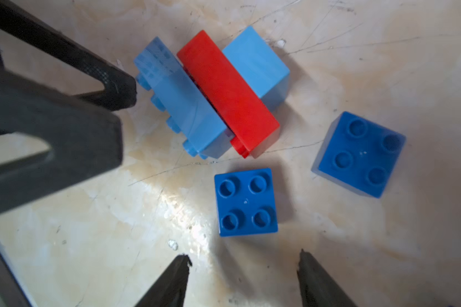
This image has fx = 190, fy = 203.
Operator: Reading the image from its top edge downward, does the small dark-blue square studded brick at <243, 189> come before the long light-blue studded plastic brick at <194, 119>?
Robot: no
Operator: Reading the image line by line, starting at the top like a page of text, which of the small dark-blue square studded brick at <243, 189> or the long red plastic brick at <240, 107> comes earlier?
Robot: the long red plastic brick
